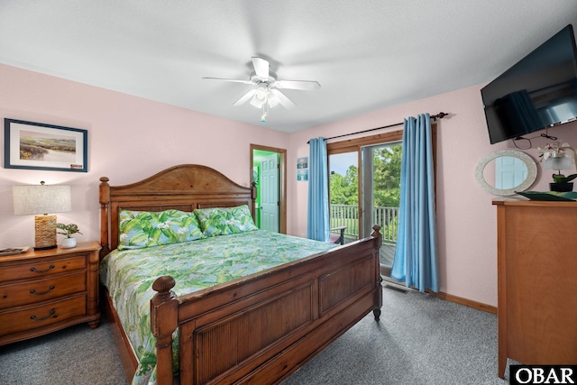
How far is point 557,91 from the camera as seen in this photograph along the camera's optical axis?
5.39ft

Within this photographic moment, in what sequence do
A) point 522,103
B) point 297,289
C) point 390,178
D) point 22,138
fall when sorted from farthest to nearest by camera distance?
point 390,178, point 22,138, point 522,103, point 297,289

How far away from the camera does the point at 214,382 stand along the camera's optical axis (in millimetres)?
1168

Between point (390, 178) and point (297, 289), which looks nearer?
point (297, 289)

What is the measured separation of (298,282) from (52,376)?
75.2 inches

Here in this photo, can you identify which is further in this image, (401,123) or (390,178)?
(390,178)

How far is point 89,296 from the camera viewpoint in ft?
7.39

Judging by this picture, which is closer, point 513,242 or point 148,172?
point 513,242

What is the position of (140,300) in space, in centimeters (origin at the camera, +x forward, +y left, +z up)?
(139, 89, -65)

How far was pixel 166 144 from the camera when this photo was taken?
323cm

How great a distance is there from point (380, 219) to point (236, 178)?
2.83 m

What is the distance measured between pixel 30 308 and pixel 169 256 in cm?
118

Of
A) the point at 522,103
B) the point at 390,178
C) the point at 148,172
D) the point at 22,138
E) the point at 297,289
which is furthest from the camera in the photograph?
the point at 390,178

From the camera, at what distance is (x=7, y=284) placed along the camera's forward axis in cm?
190

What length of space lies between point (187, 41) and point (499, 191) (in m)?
3.37

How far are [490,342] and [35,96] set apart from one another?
493 cm

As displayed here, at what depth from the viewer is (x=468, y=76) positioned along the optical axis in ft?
7.99

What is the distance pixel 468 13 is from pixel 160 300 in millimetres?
2514

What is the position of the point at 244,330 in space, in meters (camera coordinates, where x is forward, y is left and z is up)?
(1.31, 0.25, -0.78)

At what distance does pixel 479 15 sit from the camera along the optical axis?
5.24 feet

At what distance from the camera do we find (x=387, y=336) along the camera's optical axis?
84.0 inches

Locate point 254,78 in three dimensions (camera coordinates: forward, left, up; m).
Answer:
(2.19, 0.32, 1.07)

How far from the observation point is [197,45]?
75.6 inches
